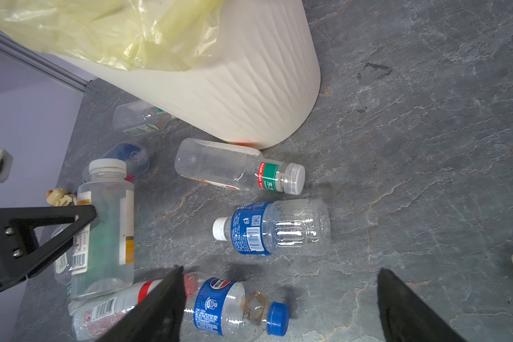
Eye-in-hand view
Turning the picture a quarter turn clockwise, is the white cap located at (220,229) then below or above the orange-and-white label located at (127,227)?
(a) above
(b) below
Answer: b
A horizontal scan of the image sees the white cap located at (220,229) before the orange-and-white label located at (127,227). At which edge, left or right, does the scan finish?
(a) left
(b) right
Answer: a
